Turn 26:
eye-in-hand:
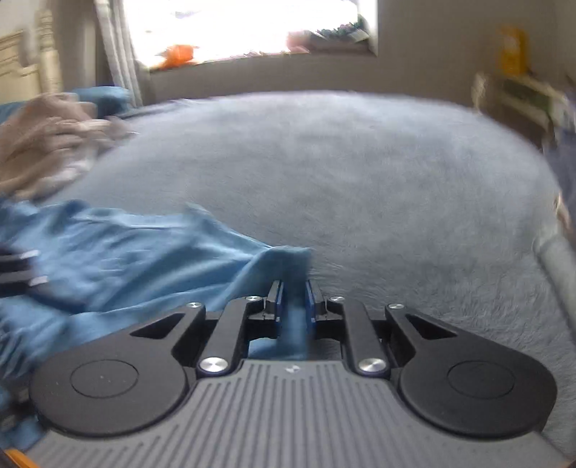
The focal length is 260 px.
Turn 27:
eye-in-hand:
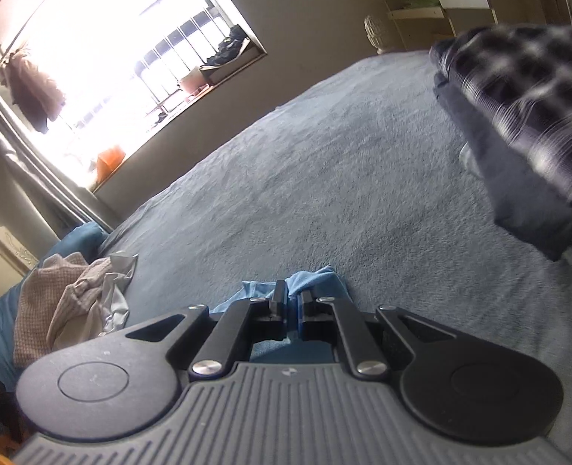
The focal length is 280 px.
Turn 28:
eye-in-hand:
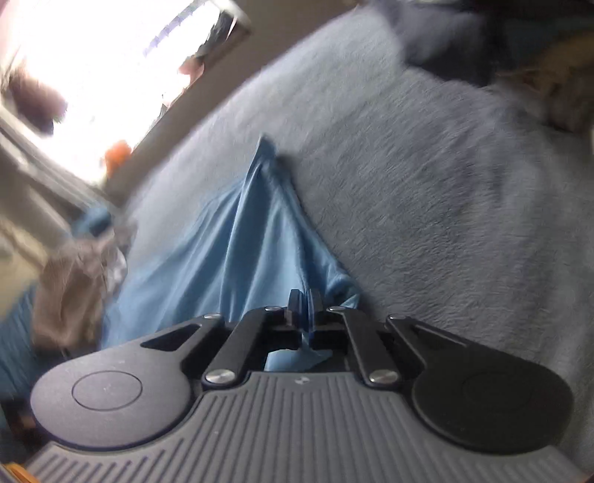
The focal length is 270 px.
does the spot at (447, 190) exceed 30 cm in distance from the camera no
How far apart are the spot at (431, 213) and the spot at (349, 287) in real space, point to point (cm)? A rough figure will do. 7 cm
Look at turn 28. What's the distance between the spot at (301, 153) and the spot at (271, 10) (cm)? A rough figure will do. 151 cm
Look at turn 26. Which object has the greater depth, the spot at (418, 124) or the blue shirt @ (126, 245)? the spot at (418, 124)
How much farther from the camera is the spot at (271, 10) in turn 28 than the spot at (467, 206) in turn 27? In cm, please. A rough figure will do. 95 cm
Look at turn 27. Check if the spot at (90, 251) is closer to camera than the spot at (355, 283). no
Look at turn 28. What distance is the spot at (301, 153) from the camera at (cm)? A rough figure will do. 32 cm
